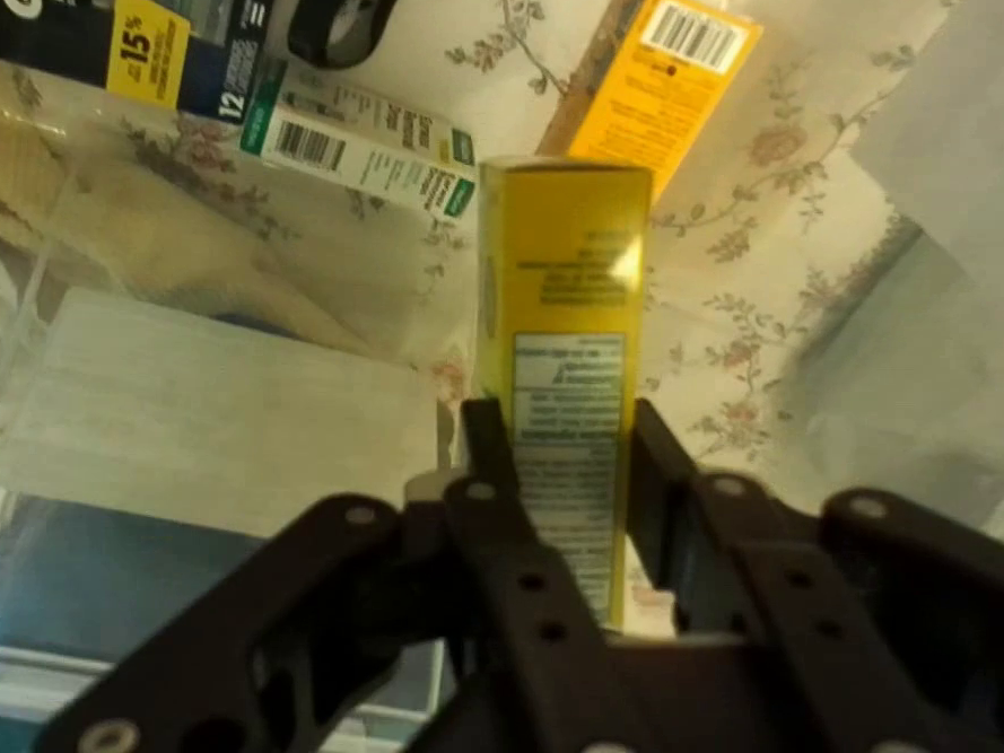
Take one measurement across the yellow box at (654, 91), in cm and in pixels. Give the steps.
Real size ≈ 6.0 cm
Edges: (585, 54), (706, 120)
Size in the image = √((706 − 585)² + (120 − 54)²) = 138 px
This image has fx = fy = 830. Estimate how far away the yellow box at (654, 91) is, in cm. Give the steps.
Distance = focal length × real size ÷ size in the image = 830 × 6.0 ÷ 138 = 36.1 cm
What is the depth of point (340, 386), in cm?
33.5
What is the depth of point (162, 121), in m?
0.40
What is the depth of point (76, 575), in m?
0.25
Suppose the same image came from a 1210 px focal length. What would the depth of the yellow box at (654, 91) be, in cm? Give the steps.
Distance = focal length × real size ÷ size in the image = 1210 × 6.0 ÷ 138 = 52.6 cm
